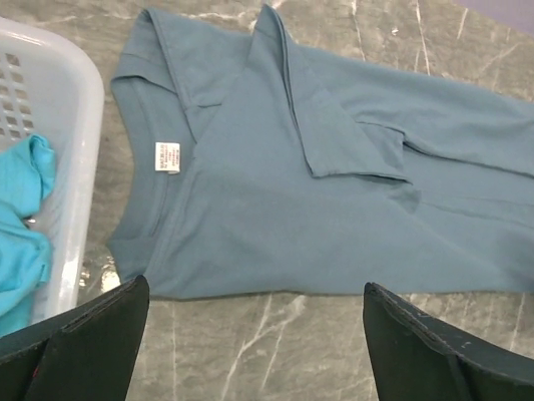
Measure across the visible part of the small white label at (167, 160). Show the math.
Actual size ≈ 2.7 cm
Edges: (167, 142), (167, 171)
Apparent size = 171 − 142 = 29 px
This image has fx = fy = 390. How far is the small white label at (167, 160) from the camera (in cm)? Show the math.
Depth = focal length × actual size ÷ apparent size = 390 × 2.7 ÷ 29 = 36.3 cm
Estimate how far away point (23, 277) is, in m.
0.241
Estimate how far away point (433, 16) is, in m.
0.519
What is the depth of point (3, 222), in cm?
26.1
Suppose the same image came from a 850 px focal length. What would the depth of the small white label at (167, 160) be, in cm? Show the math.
Depth = focal length × actual size ÷ apparent size = 850 × 2.7 ÷ 29 = 79.1 cm
